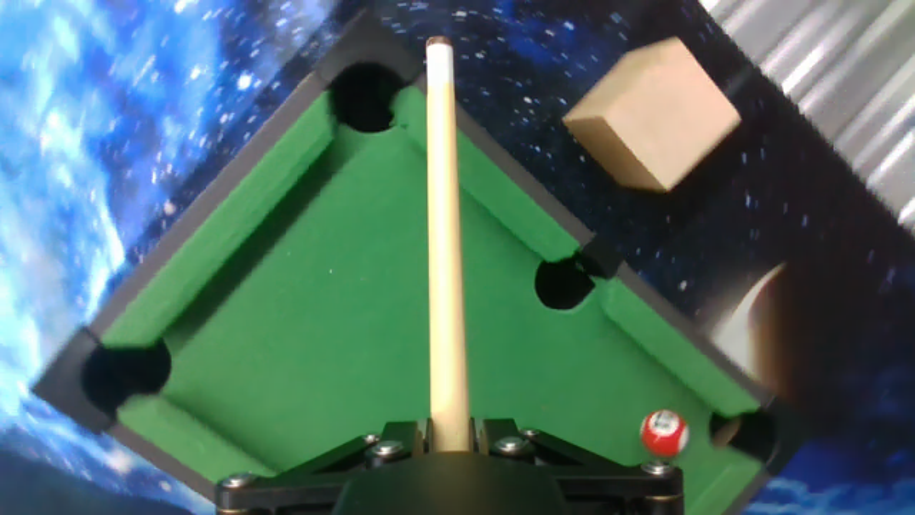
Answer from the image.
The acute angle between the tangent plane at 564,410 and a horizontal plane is 1 degree.
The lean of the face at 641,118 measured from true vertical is 89 degrees.
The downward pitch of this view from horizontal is 78 degrees.
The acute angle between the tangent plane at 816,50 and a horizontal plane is 0 degrees.
